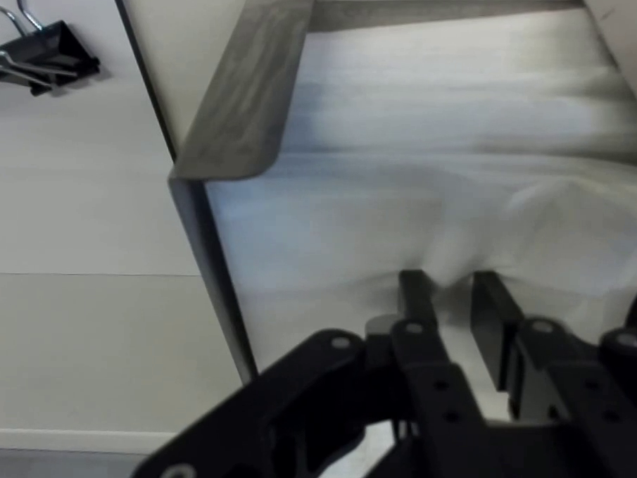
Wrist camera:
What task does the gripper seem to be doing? Grasping a thin white sheet from a holder
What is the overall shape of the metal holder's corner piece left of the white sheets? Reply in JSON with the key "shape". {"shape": "L-shaped with a rounded corner"}
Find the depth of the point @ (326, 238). approx. 0.148 m
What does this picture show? A black robotic gripper is reaching toward thin white sheets held in a grey metal holder, with a binder clip on a white surface at the upper left.
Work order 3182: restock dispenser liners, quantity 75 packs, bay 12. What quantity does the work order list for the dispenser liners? The work order lists 75 packs.
